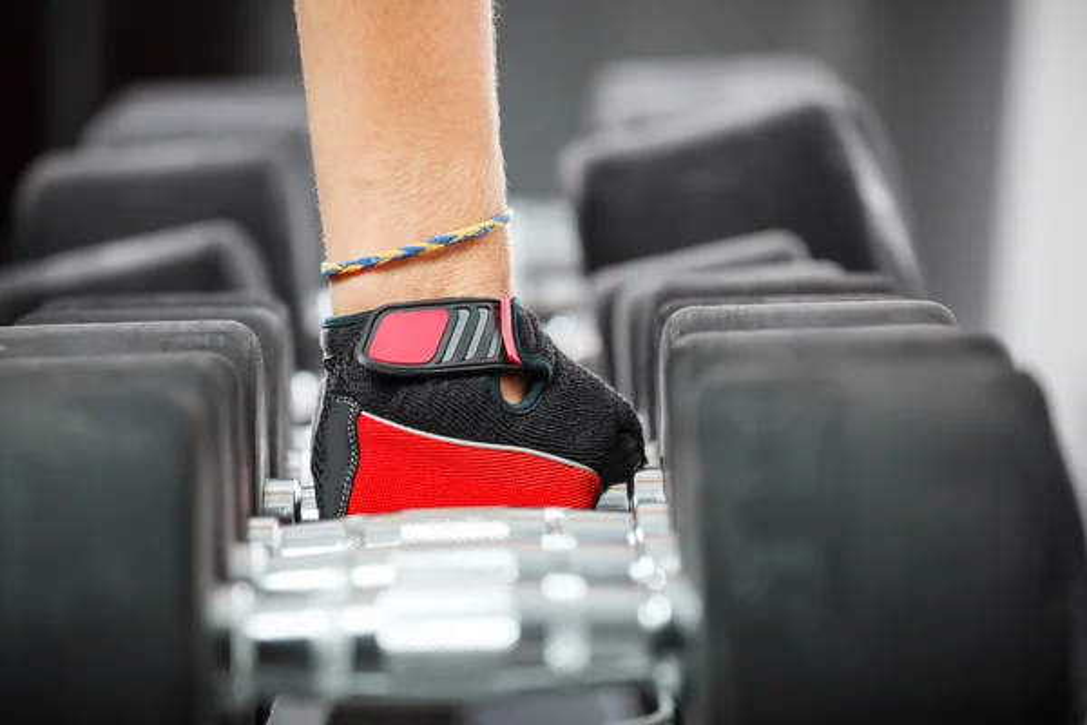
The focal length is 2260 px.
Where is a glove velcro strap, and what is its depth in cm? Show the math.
Pixel: (441, 338)
Edges: (357, 345), (515, 332)
Apparent span = √((515 − 357)² + (345 − 332)²) = 159 px
Actual span ≈ 4.9 cm
Depth = focal length × actual span ÷ apparent span = 2260 × 4.9 ÷ 159 = 69.6 cm
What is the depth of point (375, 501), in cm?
71.5
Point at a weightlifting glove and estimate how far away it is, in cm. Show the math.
Pixel: (461, 414)
Edges: (323, 399), (638, 432)
Apparent span = √((638 − 323)² + (432 − 399)²) = 317 px
Actual span ≈ 10.0 cm
Depth = focal length × actual span ÷ apparent span = 2260 × 10.0 ÷ 317 = 71.3 cm
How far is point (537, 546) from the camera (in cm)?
65.9
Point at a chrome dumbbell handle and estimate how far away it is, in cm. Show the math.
Pixel: (446, 638)
Edges: (218, 649), (696, 620)
Apparent span = √((696 − 218)² + (649 − 620)²) = 479 px
Actual span ≈ 13.4 cm
Depth = focal length × actual span ÷ apparent span = 2260 × 13.4 ÷ 479 = 63.2 cm
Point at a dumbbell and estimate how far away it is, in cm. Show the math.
Pixel: (624, 608)
Edges: (240, 673), (1066, 492)
Apparent span = √((1066 − 240)² + (673 − 492)²) = 846 px
Actual span ≈ 23.5 cm
Depth = focal length × actual span ÷ apparent span = 2260 × 23.5 ÷ 846 = 62.8 cm
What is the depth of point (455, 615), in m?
0.634
